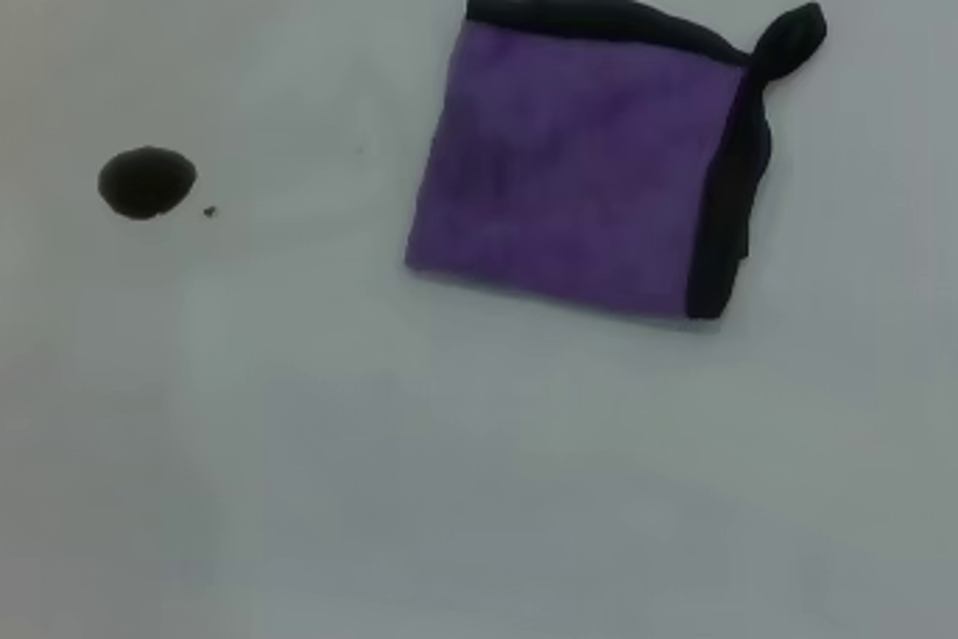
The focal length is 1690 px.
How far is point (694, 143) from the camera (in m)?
0.583
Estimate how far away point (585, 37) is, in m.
0.614
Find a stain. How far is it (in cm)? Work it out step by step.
Pixel: (143, 182)
Endpoints: (115, 210), (175, 151)
Size in the image = sqrt((175 - 115)^2 + (210 - 151)^2) = 84 px
Physical size: about 3.0 cm
Distance from the camera = focal length * physical size / size in the image = 1690 * 3.0 / 84 = 60.4 cm
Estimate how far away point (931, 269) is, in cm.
56.3
